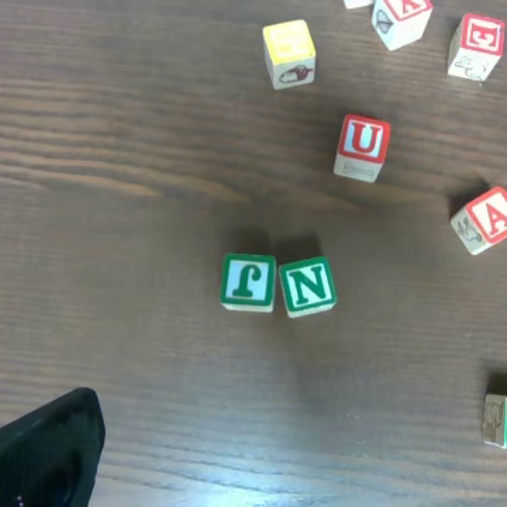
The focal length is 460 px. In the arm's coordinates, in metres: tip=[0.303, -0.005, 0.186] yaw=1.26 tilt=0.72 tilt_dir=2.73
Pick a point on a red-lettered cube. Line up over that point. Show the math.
Red-lettered cube: pixel (487, 218)
Spot straight below the gripper: (293, 390)
Offset right in the image ≈ 0.117 m
Offset up in the image ≈ 0.104 m
Image right, in the arm's axes = (cos(yaw), sin(yaw)) = (cos(1.26), sin(1.26)) = (0.306, 0.952)
Image up, in the arm's axes = (-sin(yaw), cos(yaw)) = (-0.952, 0.306)
Move = offset right × image right + offset up × image up = 0.117 × (0.306, 0.952) + 0.104 × (-0.952, 0.306) = (-0.063, 0.143) m
Target = tip + move = (0.303, -0.005) + (-0.063, 0.143) = (0.240, 0.138) m
Length of the move = √((-0.063)² + 0.143²) = 0.156 m
Already lined up (within 0.02 m)? 0.156 ≥ 0.02, so no
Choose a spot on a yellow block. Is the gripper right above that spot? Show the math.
Yellow block: pixel (288, 37)
Spot straight below the gripper: (293, 390)
Offset right in the image ≈ -0.012 m
Offset up in the image ≈ 0.226 m
Image right, in the arm's axes = (cos(yaw), sin(yaw)) = (cos(1.26), sin(1.26)) = (0.306, 0.952)
Image up, in the arm's axes = (-sin(yaw), cos(yaw)) = (-0.952, 0.306)
Move = offset right × image right + offset up × image up = -0.012 × (0.306, 0.952) + 0.226 × (-0.952, 0.306) = (-0.219, 0.058) m
Target = tip + move = (0.303, -0.005) + (-0.219, 0.058) = (0.084, 0.053) m
Length of the move = √((-0.219)² + 0.058²) = 0.227 m
Lined up (within 0.02 m)? 0.227 ≥ 0.02, so no
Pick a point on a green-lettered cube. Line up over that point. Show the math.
Green-lettered cube: pixel (251, 269)
Spot straight below the gripper: (293, 390)
Offset right in the image ≈ -0.027 m
Offset up in the image ≈ 0.068 m
Image right, in the arm's axes = (cos(yaw), sin(yaw)) = (cos(1.26), sin(1.26)) = (0.306, 0.952)
Image up, in the arm's axes = (-sin(yaw), cos(yaw)) = (-0.952, 0.306)
Move = offset right × image right + offset up × image up = -0.027 × (0.306, 0.952) + 0.068 × (-0.952, 0.306) = (-0.073, -0.005) m
Target = tip + move = (0.303, -0.005) + (-0.073, -0.005) = (0.230, -0.010) m
Length of the move = √((-0.073)² + (-0.005)²) = 0.073 m
Already lined up (within 0.02 m)? 0.073 ≥ 0.02, so no
